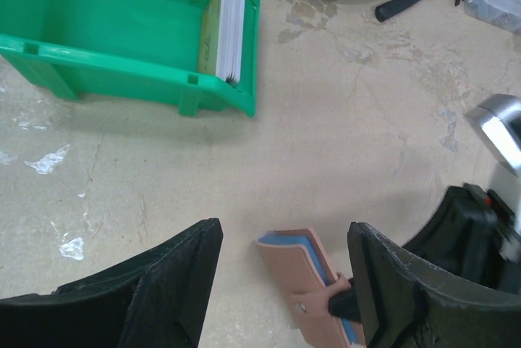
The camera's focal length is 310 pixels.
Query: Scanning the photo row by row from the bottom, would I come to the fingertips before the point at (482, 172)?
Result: yes
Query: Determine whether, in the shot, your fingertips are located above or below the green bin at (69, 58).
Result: below
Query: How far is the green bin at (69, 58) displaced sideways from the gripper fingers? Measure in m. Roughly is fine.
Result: left 0.13 meters
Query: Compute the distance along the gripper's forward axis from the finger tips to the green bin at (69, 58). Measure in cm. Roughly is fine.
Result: 9 centimeters
